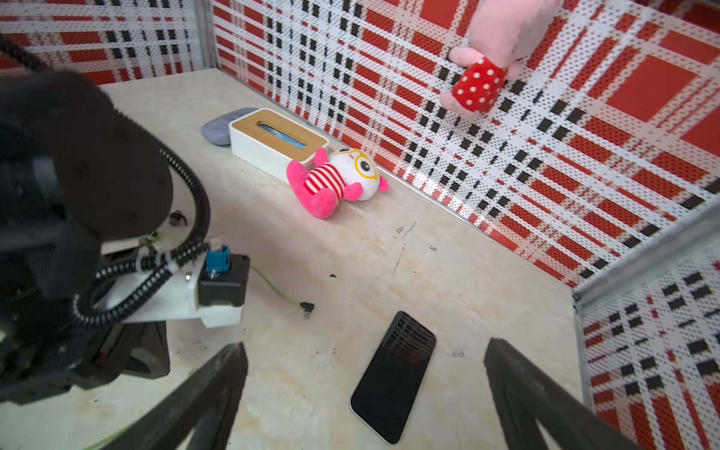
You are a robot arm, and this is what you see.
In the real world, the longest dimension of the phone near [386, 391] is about 0.146 m.
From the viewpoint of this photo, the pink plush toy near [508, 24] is 0.358 m away.
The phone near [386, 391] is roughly 0.071 m across.
